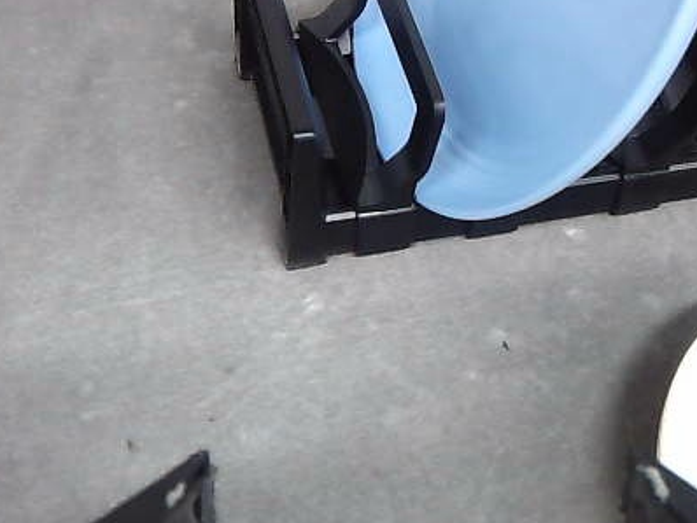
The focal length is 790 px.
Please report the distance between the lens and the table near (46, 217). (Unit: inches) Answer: Around 13.2 in.
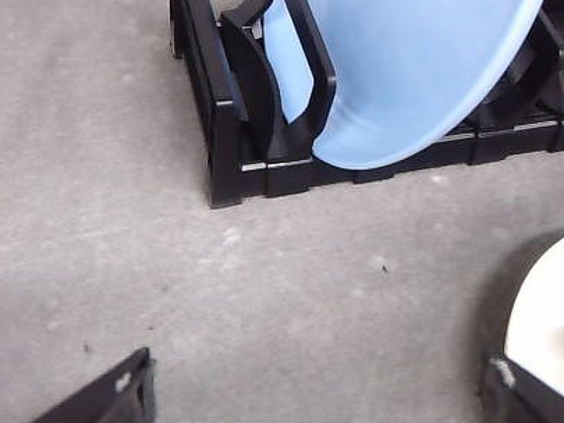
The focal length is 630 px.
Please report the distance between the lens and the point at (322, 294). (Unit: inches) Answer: Around 12.3 in.
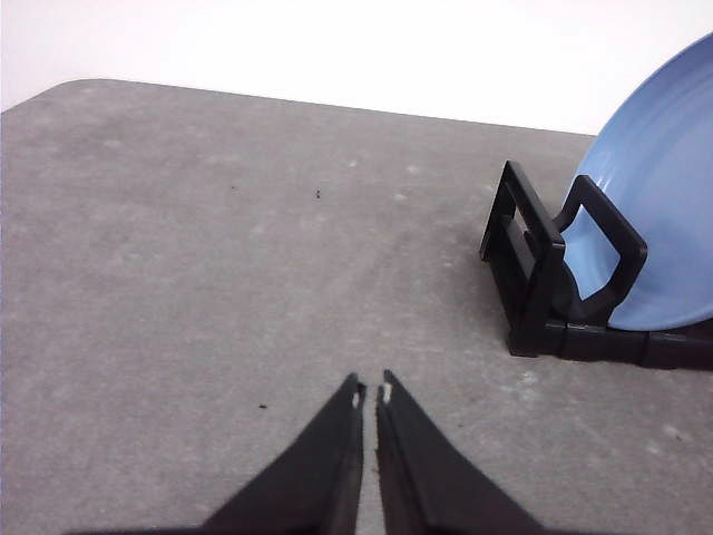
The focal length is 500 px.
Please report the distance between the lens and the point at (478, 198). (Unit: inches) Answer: Around 19.7 in.
